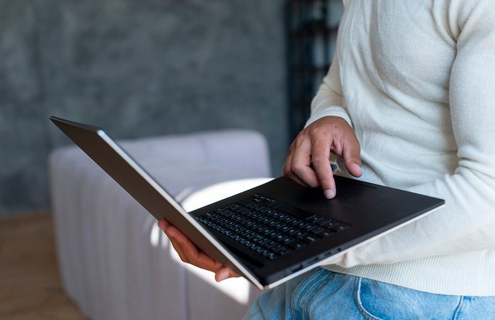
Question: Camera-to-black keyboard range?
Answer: Looks like 40.6 inches.

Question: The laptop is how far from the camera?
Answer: That's 41.8 inches.

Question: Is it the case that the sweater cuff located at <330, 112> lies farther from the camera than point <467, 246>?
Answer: yes

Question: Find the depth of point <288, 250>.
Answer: The depth is 37.7 inches.

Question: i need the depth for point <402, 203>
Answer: Close to 39.0 inches.

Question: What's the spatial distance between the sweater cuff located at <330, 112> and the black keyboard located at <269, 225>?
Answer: About 8.8 inches, straight-line.

